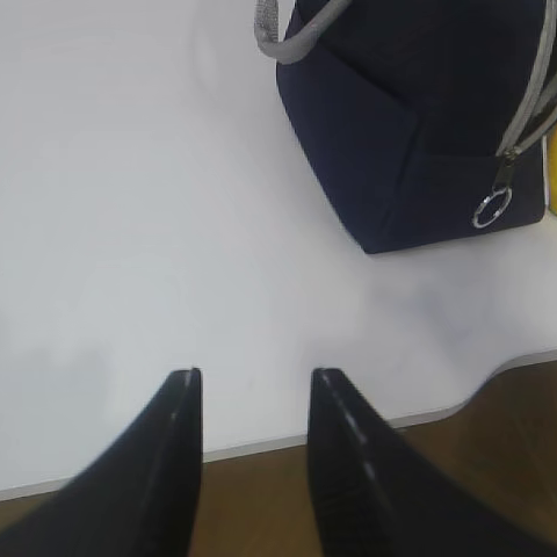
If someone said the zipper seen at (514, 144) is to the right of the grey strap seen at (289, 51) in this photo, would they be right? yes
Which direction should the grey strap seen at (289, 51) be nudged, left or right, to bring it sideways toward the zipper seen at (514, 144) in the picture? right
